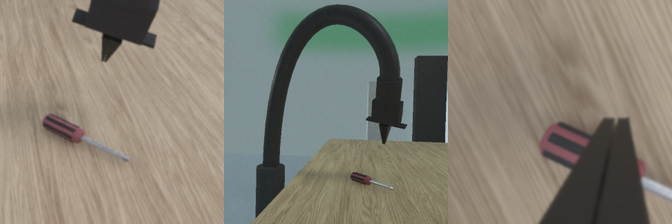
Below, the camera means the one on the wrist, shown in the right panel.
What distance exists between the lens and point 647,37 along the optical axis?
0.181m

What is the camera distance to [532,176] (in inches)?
9.93

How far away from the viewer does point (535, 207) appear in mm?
260

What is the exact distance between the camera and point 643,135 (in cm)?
20.4

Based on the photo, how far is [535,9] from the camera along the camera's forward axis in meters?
0.207

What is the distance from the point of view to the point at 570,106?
0.220 m

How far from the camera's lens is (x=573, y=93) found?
21.6 cm

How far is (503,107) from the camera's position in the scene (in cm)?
24.3
